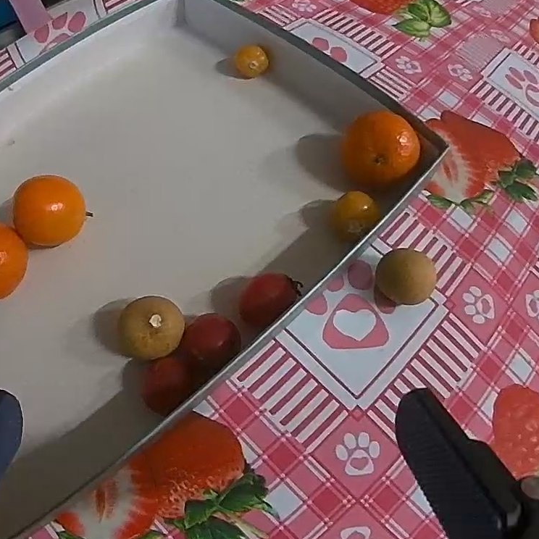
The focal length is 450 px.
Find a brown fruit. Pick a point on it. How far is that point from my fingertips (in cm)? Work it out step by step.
Where the fingertips would meet: pixel (210, 389), depth ≈ 12.9 cm
Brown fruit: pixel (151, 326), depth ≈ 17.2 cm
Forward = object depth - fingertip depth = 17.2 - 12.9 = 4.3 cm
Right of the fingertips ≈ -2.2 cm
Down from the fingertips ≈ -1.3 cm
Straight-line distance = √(forward² + right² + down²) = √(4.3² + (-2.2)² + (-1.3)²) = 5.0 cm
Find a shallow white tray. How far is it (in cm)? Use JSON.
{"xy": [203, 172], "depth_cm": 23.3}
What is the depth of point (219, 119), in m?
0.249
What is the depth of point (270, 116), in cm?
24.7
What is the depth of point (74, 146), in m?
0.249
